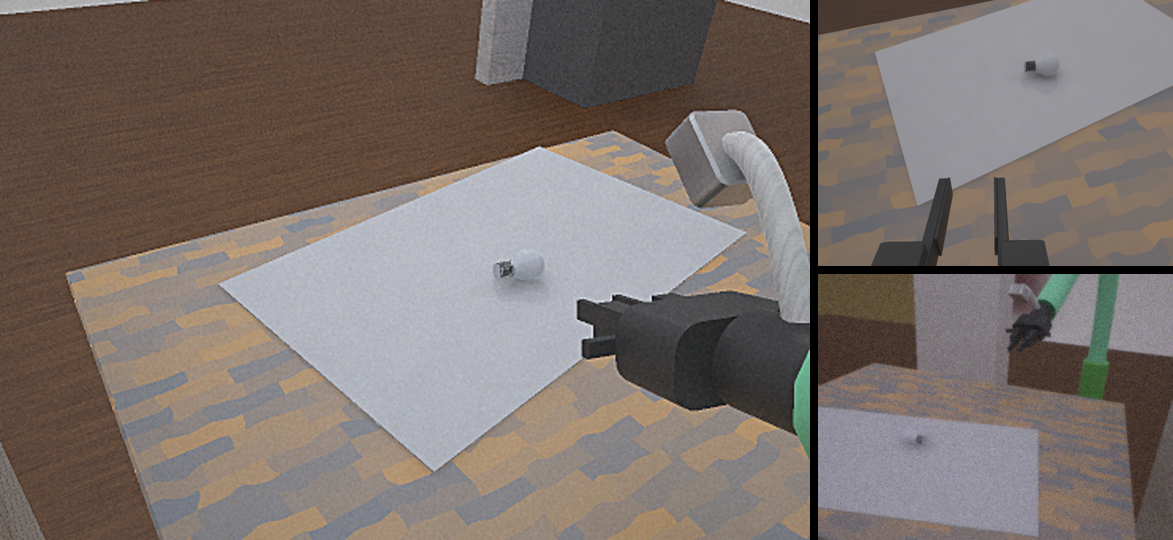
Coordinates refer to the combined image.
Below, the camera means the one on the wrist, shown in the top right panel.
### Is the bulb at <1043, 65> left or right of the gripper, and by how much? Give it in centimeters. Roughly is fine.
9 cm right

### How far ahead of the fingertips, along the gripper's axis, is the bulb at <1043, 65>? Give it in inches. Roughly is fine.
10 in

